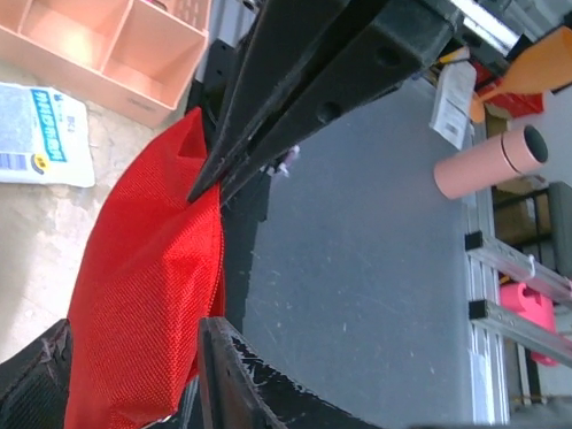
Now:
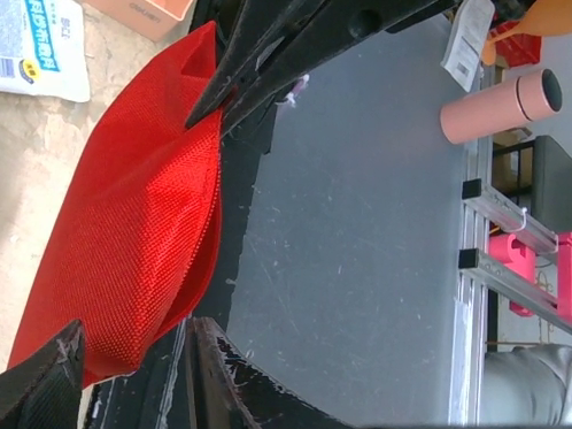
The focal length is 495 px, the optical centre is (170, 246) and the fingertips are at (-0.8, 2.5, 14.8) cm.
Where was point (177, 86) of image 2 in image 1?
[175, 166]
